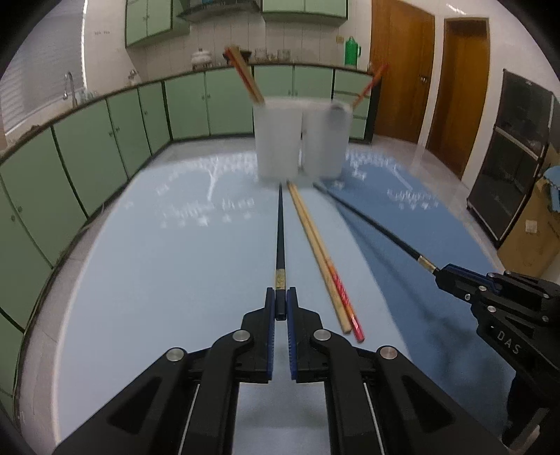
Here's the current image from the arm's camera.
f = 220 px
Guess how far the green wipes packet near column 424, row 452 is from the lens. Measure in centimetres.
Not in view.

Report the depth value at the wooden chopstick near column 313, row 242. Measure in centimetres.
23.3

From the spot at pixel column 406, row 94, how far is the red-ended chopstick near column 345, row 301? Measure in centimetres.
294.7

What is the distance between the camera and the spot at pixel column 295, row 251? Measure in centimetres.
22.9

